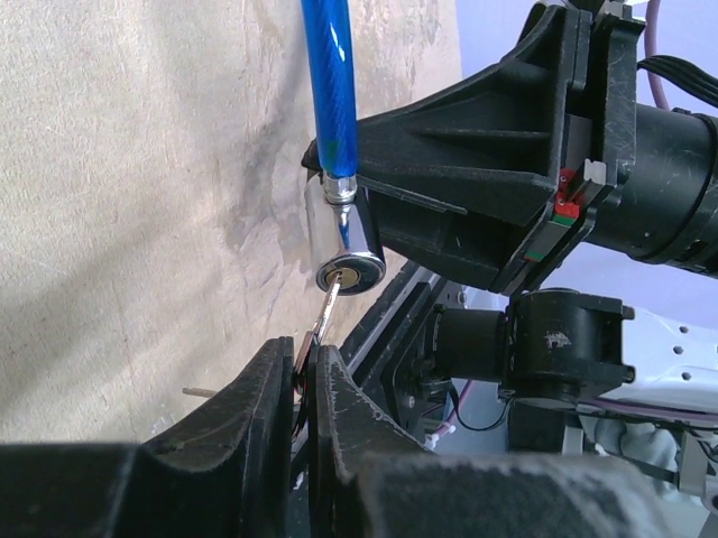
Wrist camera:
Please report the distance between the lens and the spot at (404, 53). Depth: 0.403 m.
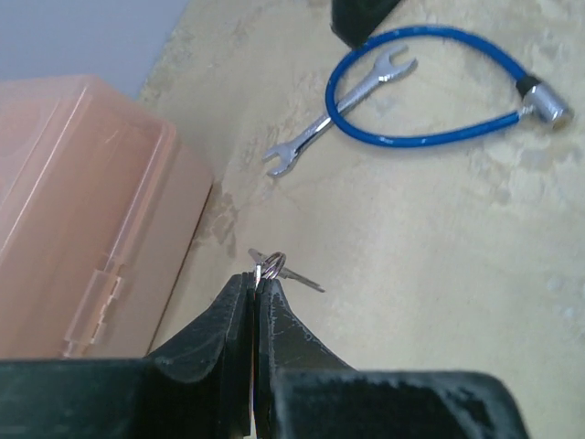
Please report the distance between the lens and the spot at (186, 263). Depth: 0.493 m.
